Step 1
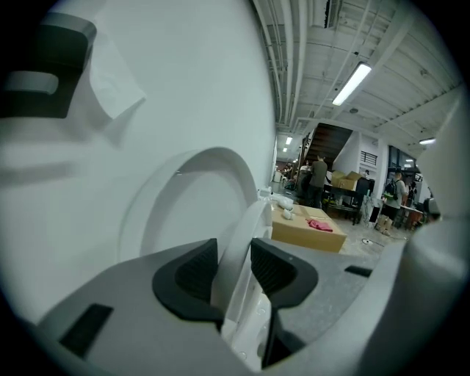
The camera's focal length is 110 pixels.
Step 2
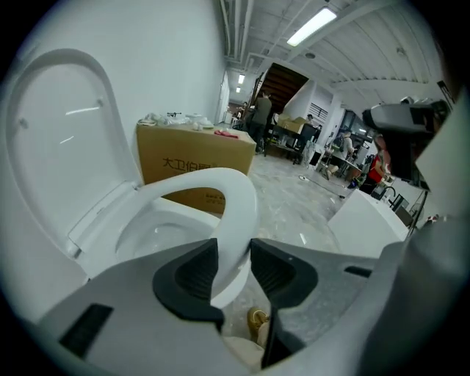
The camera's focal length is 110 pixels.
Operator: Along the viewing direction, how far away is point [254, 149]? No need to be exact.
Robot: 0.66 m
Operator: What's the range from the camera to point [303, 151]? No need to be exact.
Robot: 3.13 m
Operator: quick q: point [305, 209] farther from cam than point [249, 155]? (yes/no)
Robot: Yes
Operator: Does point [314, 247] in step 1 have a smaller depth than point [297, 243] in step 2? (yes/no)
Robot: Yes
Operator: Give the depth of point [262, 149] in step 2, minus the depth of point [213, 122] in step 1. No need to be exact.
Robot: 2.50 m
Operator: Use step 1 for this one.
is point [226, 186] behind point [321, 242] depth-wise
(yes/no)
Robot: No
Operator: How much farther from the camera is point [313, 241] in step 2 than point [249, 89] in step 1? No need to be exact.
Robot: 0.26 m
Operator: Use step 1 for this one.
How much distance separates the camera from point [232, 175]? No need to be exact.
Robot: 0.27 m
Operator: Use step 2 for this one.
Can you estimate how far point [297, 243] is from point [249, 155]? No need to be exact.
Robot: 0.89 m
